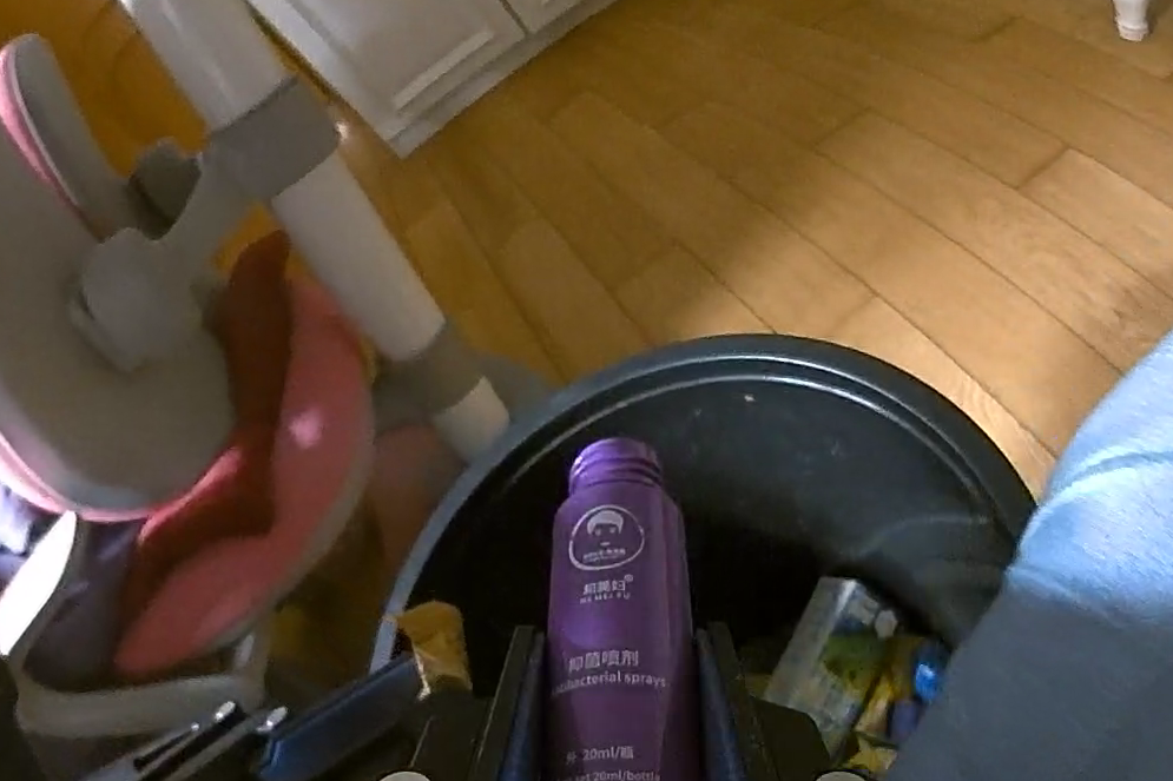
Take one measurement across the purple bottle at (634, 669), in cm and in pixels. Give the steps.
True size ≈ 2.4 cm
Edges: (546, 669), (698, 669)
Size in the image = 698 - 546 = 152 px
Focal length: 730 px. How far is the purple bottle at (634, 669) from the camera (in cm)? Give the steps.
Depth = focal length · true size / size in the image = 730 · 2.4 / 152 = 11.5 cm
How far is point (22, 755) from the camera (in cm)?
13.6
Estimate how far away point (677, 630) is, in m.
0.117
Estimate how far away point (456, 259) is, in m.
1.300
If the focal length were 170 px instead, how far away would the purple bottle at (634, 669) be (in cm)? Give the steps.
Depth = focal length · true size / size in the image = 170 · 2.4 / 152 = 2.7 cm
